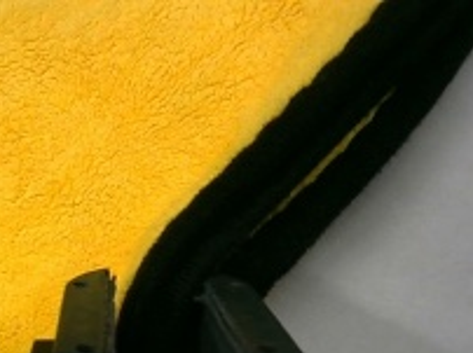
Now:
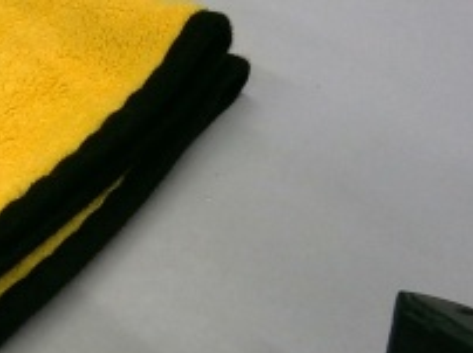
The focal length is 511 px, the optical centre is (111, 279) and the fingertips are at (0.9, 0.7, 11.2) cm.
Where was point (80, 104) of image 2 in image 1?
[324, 22]
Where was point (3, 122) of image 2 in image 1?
[234, 61]
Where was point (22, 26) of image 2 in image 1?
out of view
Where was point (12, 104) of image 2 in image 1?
[238, 38]
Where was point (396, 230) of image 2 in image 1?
out of view
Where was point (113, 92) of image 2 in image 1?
[358, 2]
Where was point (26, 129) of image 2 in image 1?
[265, 64]
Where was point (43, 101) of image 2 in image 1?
[274, 29]
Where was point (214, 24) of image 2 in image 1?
out of view
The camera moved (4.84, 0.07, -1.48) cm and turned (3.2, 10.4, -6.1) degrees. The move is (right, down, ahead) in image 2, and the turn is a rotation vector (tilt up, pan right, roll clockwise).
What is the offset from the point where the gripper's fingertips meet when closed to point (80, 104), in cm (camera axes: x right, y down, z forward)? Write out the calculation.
Match in image 1: (324, 22)
Lens distortion: small
Without the rotation = (324, 22) rotated by (-3.2, -10.4, 6.1) degrees = (240, 88)
Disparity in x = 240 − 80 = 160 px
Pixels from centre = 240 − 111 = 129 px
Depth = (focal length × move right − pixels from centre × move ahead) ÷ disparity = (511 × 4.84 − 129 × (-1.48)) ÷ 160 = (2473.24 − (-190.92)) ÷ 160 = 2664.16 ÷ 160 = 16.7 cm
Right of the camera = (x − centre x) × depth ÷ focal length = (80 − 111) × 16.7 ÷ 511 = -1.0 cm
Down from the camera = (y − centre y) × depth ÷ focal length = (104 − 279) × 16.7 ÷ 511 = -5.7 cm
Offset = (right, down, depth) − fingertips = (-1.0, -5.7, 16.7) − (0.9, 0.7, 11.2) = (-1.9, -6.4, 5.5) cm
Would closing now pinch that exact spot? no
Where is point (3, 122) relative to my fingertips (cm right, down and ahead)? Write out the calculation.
Match in image 1: (234, 61)
Lens distortion: small
Without the rotation = (234, 61) rotated by (-3.2, -10.4, 6.1) degrees = (157, 109)
Disparity in x = 157 − 3 = 154 px
Pixels from centre = 157 − 111 = 46 px
Depth = (focal length × move right − pixels from centre × move ahead) ÷ disparity = (511 × 4.84 − 46 × (-1.48)) ÷ 154 = (2473.24 − (-68.08)) ÷ 154 = 2541.32 ÷ 154 = 16.5 cm
Right of the camera = (x − centre x) × depth ÷ focal length = (3 − 111) × 16.5 ÷ 511 = -3.5 cm
Down from the camera = (y − centre y) × depth ÷ focal length = (122 − 279) × 16.5 ÷ 511 = -5.1 cm
Offset = (right, down, depth) − fingertips = (-3.5, -5.1, 16.5) − (0.9, 0.7, 11.2) = (-4.4, -5.8, 5.3) cm
Would closing now pinch that exact spot? no
